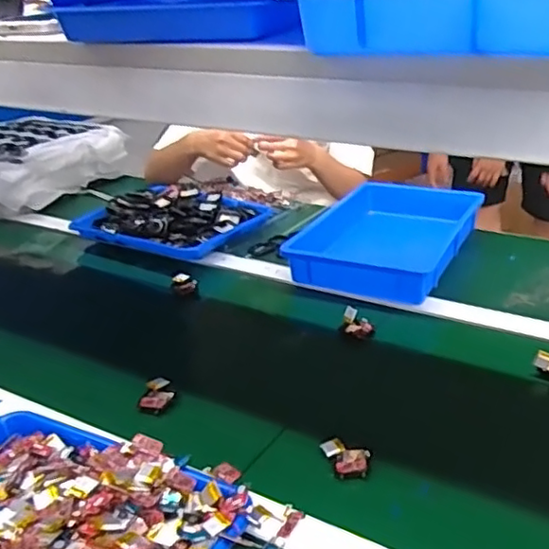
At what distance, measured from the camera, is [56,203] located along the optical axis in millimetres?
1361

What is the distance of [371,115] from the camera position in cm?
38.8

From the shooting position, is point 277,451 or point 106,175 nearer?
point 277,451

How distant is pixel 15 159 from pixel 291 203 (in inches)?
21.60

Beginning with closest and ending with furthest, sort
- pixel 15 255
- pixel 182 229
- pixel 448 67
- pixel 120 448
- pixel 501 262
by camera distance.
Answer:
pixel 448 67, pixel 120 448, pixel 501 262, pixel 182 229, pixel 15 255

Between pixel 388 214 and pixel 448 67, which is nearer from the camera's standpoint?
pixel 448 67

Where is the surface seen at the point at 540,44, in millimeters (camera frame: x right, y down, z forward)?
(133, -115, 302)

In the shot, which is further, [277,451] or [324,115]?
[277,451]

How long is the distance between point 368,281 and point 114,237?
1.592ft

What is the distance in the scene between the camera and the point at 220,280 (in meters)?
1.270

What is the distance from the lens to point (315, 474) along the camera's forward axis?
63.1 cm

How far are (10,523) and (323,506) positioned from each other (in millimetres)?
274

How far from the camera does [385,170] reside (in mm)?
2604

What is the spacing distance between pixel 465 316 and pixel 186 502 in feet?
1.565

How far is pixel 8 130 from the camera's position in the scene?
1.418m

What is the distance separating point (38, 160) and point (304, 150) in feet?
1.764

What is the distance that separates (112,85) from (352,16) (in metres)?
0.217

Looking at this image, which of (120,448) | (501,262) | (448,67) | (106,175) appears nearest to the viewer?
(448,67)

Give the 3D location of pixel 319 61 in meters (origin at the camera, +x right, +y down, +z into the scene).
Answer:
(0.028, -0.128, 0.377)

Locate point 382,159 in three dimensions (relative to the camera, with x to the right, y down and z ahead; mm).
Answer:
(458, -480, 2585)

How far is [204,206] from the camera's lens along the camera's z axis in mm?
1188

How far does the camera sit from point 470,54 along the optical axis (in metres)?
0.322

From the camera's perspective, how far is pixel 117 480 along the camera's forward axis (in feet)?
1.929
